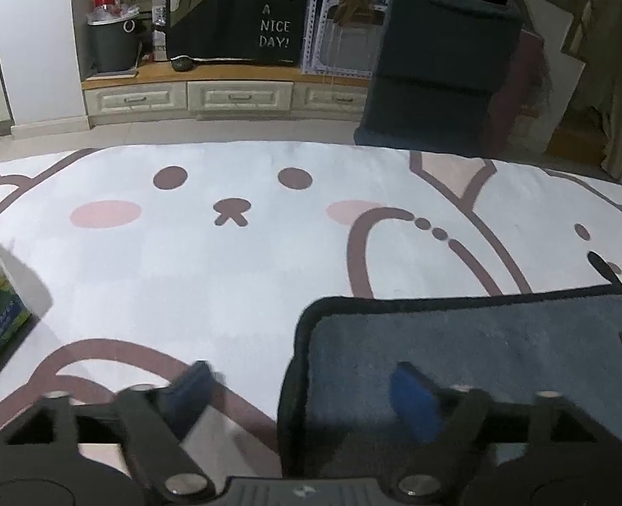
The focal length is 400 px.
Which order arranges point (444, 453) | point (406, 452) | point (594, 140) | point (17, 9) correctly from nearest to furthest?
1. point (444, 453)
2. point (406, 452)
3. point (17, 9)
4. point (594, 140)

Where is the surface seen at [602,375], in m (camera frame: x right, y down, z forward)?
(0.176, 0.070, 0.182)

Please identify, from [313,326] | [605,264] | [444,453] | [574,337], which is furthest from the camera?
[605,264]

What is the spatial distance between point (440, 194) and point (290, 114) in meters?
1.618

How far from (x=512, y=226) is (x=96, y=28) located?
1.809m

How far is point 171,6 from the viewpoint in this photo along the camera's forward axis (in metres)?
1.394

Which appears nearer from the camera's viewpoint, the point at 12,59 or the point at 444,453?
the point at 444,453

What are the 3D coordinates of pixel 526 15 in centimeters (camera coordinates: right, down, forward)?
(104.5, -117.2, 145.9)

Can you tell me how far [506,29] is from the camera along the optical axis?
2.615ft

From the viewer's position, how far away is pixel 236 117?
68.80 inches

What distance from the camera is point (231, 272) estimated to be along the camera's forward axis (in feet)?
0.690

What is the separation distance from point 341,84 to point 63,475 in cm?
184.4

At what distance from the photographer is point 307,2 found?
57.37 inches

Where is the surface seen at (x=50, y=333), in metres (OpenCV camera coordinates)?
(-0.132, 0.039, 0.166)

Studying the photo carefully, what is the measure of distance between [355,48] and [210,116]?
729mm

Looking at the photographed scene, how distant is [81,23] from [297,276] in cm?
180.9

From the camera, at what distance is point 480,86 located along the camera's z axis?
91.5cm

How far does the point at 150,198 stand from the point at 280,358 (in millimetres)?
139

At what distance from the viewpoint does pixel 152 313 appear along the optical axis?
0.185m

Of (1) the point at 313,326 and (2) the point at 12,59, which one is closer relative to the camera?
(1) the point at 313,326

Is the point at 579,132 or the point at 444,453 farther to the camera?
the point at 579,132

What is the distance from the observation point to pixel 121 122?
5.424 feet

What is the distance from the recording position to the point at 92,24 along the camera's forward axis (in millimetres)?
1330
